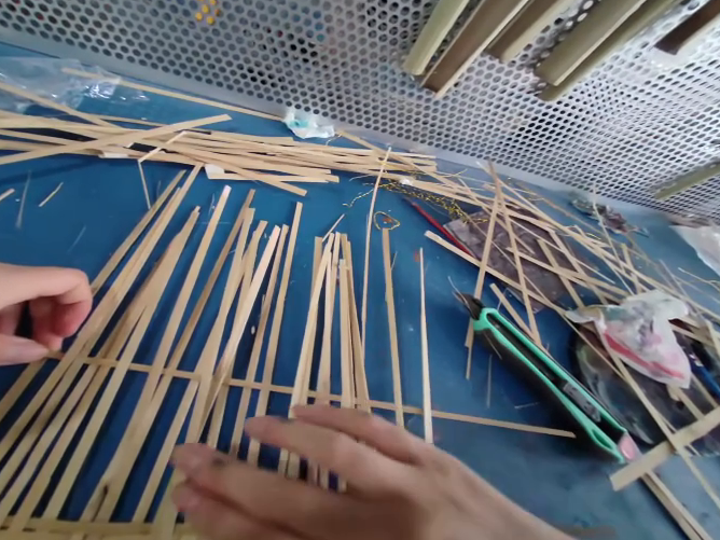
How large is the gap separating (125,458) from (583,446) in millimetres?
270

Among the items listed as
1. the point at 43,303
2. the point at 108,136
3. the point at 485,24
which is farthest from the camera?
the point at 485,24

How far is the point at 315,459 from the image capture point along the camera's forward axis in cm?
13.3

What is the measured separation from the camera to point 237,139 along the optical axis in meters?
0.307

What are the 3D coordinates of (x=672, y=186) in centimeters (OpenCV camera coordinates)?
(45.6, -16.9, 56.2)

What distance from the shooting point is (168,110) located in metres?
0.298

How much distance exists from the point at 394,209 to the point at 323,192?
3.10 inches

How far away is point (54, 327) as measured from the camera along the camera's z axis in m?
0.155

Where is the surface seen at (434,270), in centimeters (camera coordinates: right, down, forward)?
(6.4, -0.2, 32.1)

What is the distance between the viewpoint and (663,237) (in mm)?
597

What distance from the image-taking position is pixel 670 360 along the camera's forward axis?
1.163 ft

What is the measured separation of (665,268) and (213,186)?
56.6cm

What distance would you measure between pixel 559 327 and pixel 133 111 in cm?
47.9

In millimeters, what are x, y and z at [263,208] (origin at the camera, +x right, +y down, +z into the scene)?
(-82, -69, 272)

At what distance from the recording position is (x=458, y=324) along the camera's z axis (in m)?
0.291

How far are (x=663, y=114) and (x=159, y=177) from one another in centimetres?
56.1

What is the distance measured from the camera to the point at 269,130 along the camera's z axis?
34.4 centimetres

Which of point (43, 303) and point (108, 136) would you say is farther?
point (108, 136)

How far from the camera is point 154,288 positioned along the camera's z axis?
0.191 metres

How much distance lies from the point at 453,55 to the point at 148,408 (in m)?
0.434

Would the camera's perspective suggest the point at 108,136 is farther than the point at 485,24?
No

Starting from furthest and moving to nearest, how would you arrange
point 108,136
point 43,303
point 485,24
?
point 485,24 → point 108,136 → point 43,303
